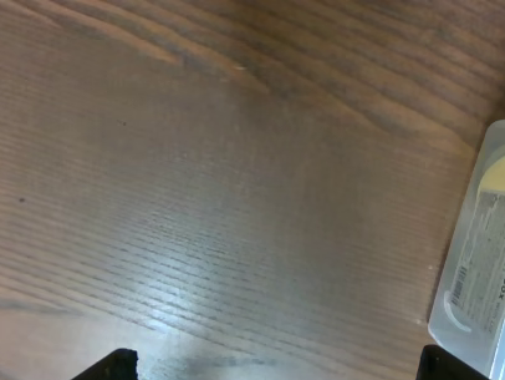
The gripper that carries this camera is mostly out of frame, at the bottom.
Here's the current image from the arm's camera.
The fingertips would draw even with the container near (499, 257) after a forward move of 0.124 m.
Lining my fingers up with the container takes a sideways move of 0.129 m to the right.
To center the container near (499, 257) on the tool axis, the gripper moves 0.129 m to the right and 0.043 m down.
